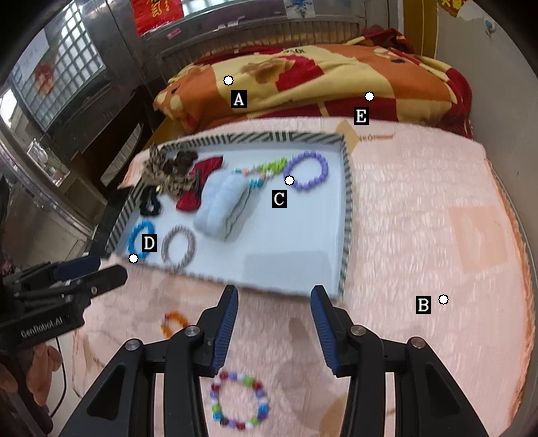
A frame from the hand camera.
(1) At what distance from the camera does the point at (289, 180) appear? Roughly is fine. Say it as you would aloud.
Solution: twenty-seven centimetres
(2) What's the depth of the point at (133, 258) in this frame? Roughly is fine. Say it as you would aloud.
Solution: twenty-six centimetres
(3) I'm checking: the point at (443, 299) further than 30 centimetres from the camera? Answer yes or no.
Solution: no
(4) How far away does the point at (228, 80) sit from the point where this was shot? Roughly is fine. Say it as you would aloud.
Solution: twenty-eight centimetres
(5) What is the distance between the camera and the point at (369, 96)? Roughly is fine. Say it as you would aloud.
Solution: twenty-six centimetres
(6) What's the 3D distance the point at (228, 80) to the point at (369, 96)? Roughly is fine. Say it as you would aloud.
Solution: twenty-four centimetres
